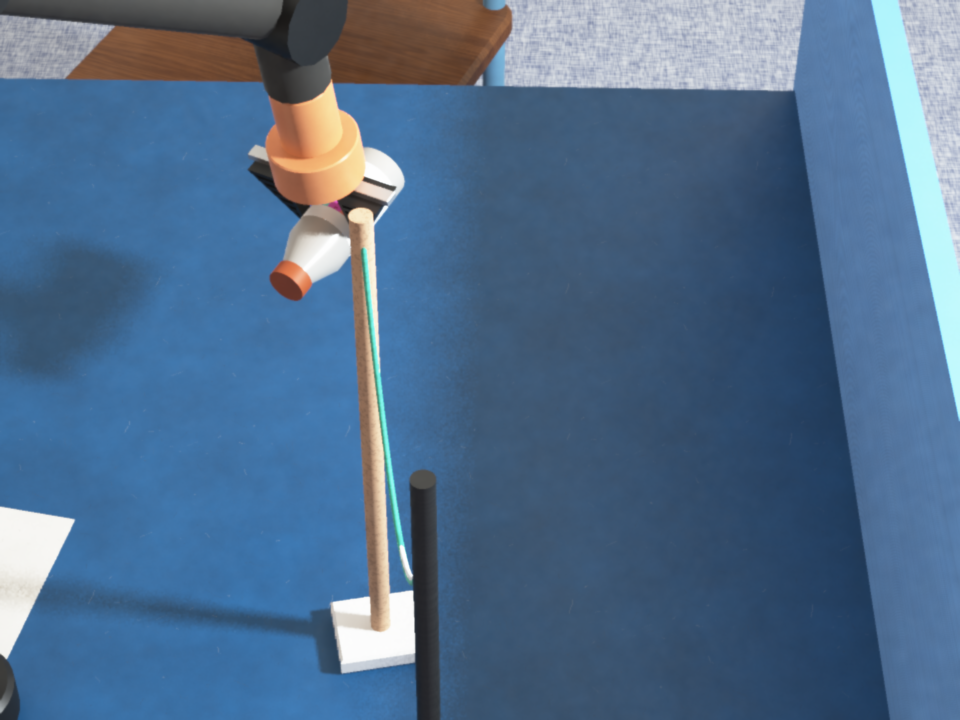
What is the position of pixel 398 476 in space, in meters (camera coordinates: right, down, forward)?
(-0.065, 0.093, 1.612)

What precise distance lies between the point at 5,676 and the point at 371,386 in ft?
1.158

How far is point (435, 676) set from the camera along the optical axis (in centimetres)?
116.6

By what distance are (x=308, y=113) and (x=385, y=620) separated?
1.214 ft

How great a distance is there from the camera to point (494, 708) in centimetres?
144.7

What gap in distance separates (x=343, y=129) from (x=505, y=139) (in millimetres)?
452

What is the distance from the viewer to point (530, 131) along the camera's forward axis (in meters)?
1.943

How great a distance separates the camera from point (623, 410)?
1667 millimetres

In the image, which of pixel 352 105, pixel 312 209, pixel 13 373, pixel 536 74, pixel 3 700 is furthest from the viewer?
pixel 536 74

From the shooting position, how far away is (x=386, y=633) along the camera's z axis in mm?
1478

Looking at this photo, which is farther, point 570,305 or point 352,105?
point 352,105

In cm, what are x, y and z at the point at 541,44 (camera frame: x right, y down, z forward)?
(9.8, -50.2, 322.6)

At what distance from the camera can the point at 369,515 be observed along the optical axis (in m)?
1.393

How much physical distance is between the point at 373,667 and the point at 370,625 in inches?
1.25

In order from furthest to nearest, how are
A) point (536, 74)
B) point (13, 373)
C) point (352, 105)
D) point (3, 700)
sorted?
point (536, 74) → point (352, 105) → point (13, 373) → point (3, 700)

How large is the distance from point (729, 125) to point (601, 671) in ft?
2.216

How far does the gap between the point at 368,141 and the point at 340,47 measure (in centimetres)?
51.9

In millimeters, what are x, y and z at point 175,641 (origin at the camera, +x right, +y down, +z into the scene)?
(-224, 207, 1491)

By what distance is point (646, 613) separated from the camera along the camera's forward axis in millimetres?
1511

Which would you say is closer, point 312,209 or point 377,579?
point 377,579

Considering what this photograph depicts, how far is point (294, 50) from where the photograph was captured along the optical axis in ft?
4.520

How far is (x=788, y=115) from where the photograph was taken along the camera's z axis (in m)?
1.962
